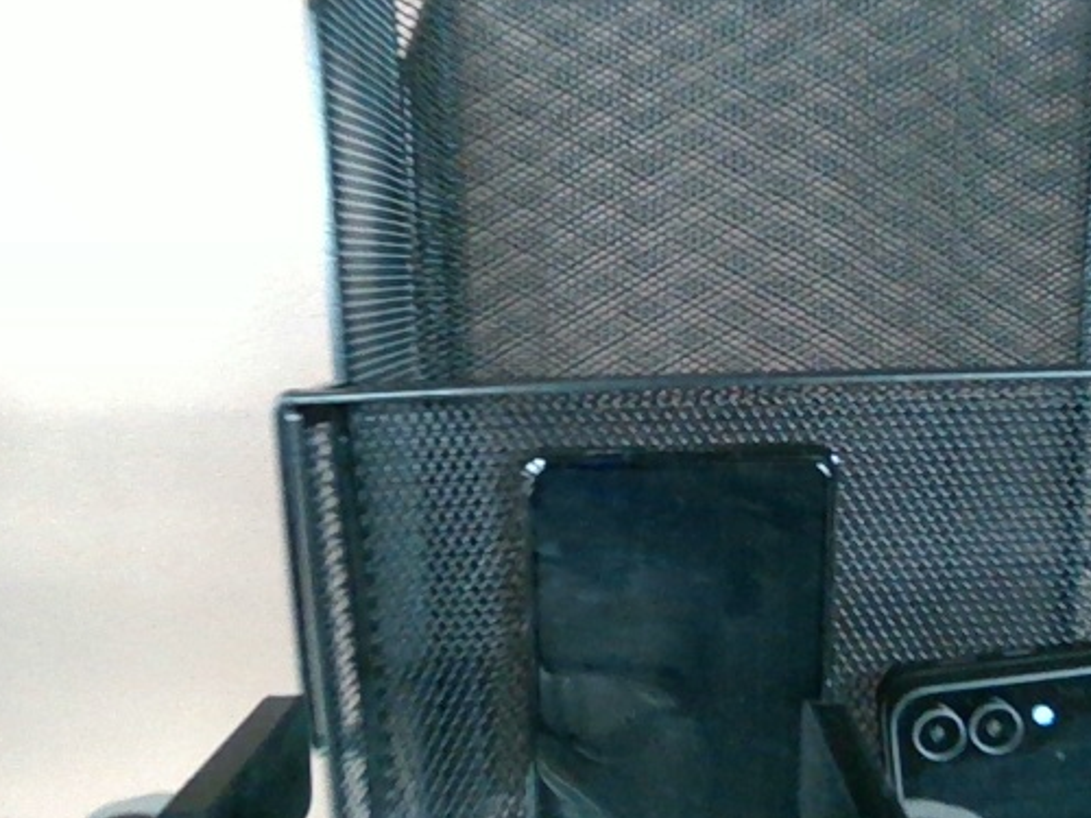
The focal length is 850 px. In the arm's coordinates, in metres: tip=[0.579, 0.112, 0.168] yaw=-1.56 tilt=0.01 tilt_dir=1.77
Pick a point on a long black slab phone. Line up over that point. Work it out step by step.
Long black slab phone: at (668, 675)
Where the gripper would land: (573, 649)
Error right in the image ≈ 0.023 m
Error up in the image ≈ -0.007 m
Image right, in the arm's axes = (cos(yaw), sin(yaw)) = (cos(-1.56), sin(-1.56)) = (0.011, -1.000)
Image up, in the arm's axes = (-sin(yaw), cos(yaw)) = (1.000, 0.011)
Move = error right × image right + error up × image up = 0.023 × (0.011, -1.000) + (-0.007) × (1.000, 0.011) = (-0.007, -0.023) m
Target = tip + move = (0.579, 0.112) + (-0.007, -0.023) = (0.572, 0.089) m
Distance to move = √((-0.007)² + (-0.023)²) = 0.024 m
Already lined up (within 0.02 m)? 0.024 ≥ 0.02, so no
